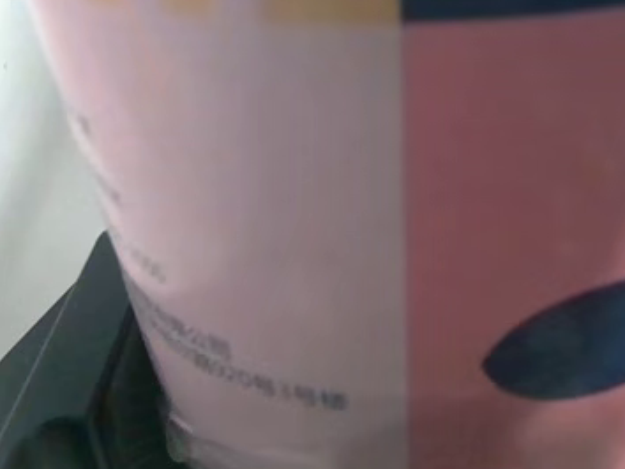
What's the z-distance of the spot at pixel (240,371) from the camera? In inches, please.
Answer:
About 2.2 inches from the camera.
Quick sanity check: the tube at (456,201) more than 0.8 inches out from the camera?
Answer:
yes
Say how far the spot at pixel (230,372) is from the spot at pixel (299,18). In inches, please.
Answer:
It's about 1.1 inches.
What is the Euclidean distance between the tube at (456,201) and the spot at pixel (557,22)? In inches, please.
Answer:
Roughly 0.5 inches in a straight line.
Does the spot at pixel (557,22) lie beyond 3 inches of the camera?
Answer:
no
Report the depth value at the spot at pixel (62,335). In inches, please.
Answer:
Somewhere near 2.6 inches.
